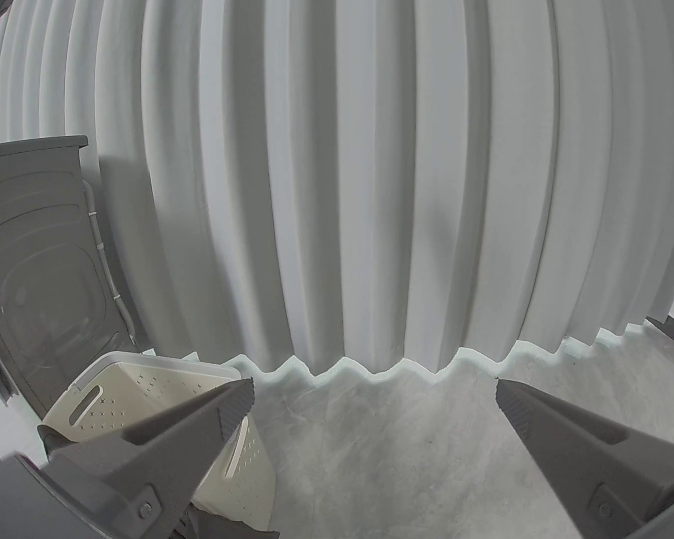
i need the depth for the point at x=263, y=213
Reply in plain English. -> The depth is 71.6 cm.
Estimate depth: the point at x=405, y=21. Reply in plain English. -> About 46.7 cm from the camera.
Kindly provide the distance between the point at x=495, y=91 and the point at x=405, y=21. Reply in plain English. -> roughly 30.3 cm
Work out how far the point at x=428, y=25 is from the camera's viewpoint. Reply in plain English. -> About 46.5 cm.
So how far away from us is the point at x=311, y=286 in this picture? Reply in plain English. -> About 73.5 cm.
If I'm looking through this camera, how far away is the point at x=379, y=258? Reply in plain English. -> 68.3 cm.
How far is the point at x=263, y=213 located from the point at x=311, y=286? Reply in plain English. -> Close to 24.4 cm.
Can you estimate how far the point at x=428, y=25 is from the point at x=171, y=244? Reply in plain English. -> The distance is about 93.3 cm.
